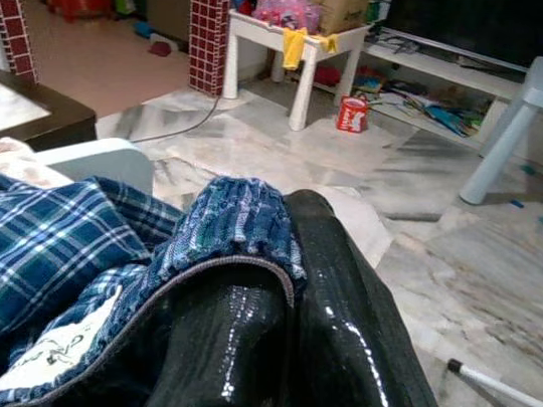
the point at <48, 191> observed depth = 186 millimetres
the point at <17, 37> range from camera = 1100 millimetres
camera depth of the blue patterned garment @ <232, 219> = 68 millimetres
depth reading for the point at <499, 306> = 1173 millimetres
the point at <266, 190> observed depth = 79 millimetres
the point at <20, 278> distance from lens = 162 millimetres
